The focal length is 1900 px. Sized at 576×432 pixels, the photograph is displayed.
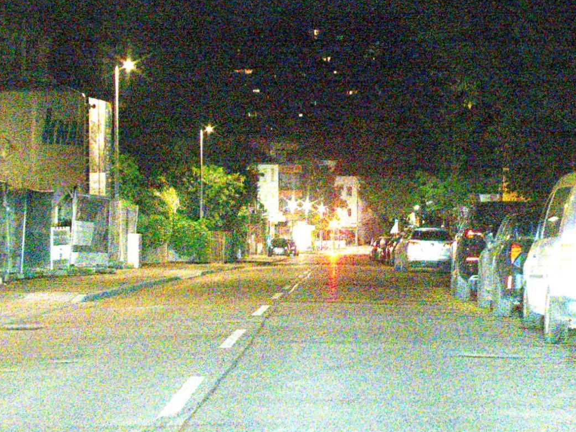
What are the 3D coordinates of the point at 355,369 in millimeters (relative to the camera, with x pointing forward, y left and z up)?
(15856, -561, -1267)

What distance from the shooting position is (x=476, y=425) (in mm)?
12068

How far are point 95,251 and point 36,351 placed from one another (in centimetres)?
2925

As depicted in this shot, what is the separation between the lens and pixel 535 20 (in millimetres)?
42318

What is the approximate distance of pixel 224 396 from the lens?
13.8 metres

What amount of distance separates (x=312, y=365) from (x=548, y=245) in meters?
6.02

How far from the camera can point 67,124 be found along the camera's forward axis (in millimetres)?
49131

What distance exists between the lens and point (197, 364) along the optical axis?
52.9ft

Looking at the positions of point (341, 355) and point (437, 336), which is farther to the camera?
point (437, 336)

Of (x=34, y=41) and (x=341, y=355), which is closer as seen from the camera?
(x=341, y=355)

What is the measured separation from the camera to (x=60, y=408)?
13.1 metres

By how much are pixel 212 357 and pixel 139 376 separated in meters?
1.61

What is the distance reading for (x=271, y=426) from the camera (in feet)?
39.1

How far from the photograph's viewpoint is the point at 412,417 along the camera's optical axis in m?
12.6

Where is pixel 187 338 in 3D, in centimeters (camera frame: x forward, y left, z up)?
(1935, 102, -123)

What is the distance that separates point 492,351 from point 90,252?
97.7ft

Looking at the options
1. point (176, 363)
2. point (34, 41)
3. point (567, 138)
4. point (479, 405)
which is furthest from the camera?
point (34, 41)

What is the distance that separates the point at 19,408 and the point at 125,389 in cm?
138

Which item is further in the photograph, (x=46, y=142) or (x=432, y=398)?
(x=46, y=142)

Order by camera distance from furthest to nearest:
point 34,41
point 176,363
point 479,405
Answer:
point 34,41, point 176,363, point 479,405

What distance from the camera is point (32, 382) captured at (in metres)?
14.8

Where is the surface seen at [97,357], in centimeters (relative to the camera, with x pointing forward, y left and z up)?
(1703, 169, -125)

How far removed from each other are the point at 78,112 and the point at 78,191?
6.99ft
